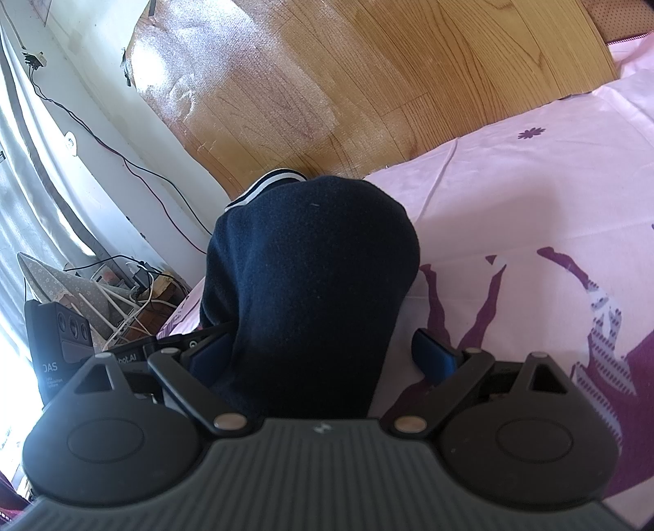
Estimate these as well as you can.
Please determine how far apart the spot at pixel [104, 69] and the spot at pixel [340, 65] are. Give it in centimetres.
The estimated distance from the spot at pixel [340, 65] to the spot at pixel [104, 69] is 63.2cm.
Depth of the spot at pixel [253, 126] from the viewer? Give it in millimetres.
In this image, the depth of the spot at pixel [253, 126] is roughly 514mm.
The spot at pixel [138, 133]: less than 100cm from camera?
yes
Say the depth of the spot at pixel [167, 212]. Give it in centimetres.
The z-distance from the camera to the spot at pixel [167, 212] is 78.7cm.
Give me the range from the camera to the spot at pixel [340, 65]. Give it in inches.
The estimated depth of the spot at pixel [340, 65] from the camera is 14.4in.
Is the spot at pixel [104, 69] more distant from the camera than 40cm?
yes
